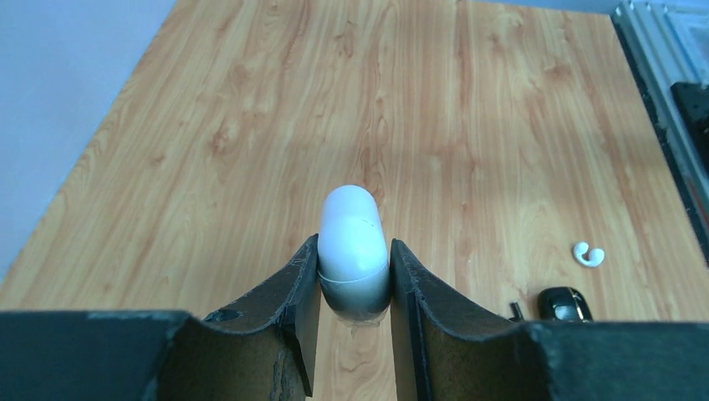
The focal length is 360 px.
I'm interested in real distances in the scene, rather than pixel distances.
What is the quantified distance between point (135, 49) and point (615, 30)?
2.475ft

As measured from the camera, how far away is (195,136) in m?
0.433

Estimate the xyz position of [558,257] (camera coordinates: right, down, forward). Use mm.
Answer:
(208, 57, 380)

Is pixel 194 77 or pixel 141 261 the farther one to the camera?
pixel 194 77

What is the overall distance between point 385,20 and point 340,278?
554 mm

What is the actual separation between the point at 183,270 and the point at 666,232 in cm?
52.1

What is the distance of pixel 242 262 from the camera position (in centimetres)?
35.9

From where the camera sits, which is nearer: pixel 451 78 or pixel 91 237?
pixel 91 237

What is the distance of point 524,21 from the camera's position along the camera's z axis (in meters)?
0.586

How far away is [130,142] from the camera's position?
0.424m

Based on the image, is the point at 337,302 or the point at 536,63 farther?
the point at 536,63

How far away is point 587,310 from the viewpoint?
330mm

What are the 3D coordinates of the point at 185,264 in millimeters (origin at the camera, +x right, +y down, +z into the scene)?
(-174, 60, 355)

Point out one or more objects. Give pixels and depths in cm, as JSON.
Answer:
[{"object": "case", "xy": [354, 242], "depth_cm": 11.4}, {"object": "white earbud", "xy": [589, 255], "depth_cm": 38.0}]

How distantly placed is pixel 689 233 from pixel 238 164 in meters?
0.518

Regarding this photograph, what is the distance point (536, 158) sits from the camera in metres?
0.445

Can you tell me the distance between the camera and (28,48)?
33.9 cm

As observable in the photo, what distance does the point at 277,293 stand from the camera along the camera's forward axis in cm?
8.9
